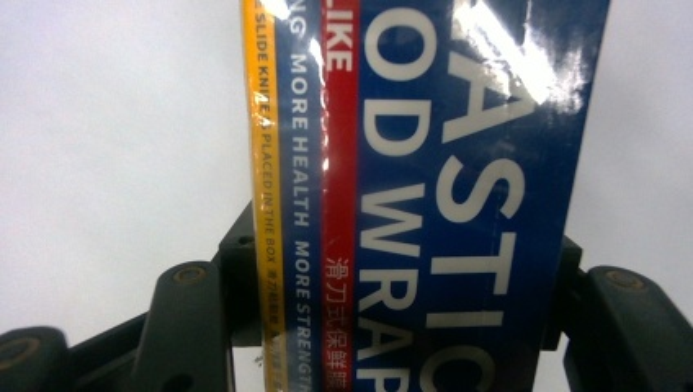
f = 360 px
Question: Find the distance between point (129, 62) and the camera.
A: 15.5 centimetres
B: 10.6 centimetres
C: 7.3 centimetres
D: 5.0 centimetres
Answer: A: 15.5 centimetres

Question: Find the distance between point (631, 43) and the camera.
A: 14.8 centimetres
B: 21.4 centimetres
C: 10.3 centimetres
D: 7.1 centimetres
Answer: A: 14.8 centimetres

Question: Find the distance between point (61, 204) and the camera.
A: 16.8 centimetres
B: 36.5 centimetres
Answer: A: 16.8 centimetres

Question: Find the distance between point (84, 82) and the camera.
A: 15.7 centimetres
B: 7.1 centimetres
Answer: A: 15.7 centimetres

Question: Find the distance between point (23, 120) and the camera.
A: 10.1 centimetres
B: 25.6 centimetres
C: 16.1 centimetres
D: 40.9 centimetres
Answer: C: 16.1 centimetres

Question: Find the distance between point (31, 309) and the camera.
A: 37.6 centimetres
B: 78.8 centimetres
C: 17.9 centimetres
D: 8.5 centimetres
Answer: C: 17.9 centimetres

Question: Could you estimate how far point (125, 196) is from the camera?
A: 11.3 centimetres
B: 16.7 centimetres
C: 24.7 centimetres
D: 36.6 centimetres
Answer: B: 16.7 centimetres

